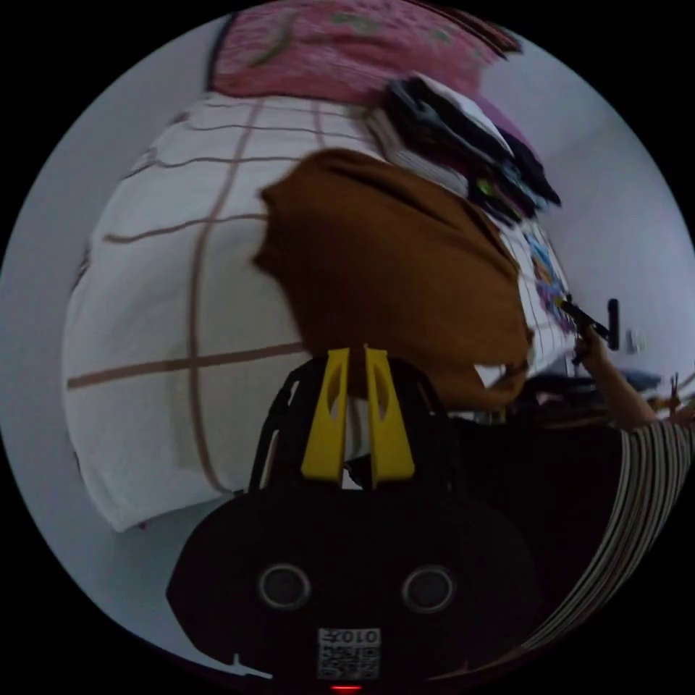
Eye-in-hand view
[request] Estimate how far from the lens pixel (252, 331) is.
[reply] 23 centimeters
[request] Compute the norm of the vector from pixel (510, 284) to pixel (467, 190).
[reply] 35 centimeters
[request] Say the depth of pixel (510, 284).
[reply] 43 centimeters
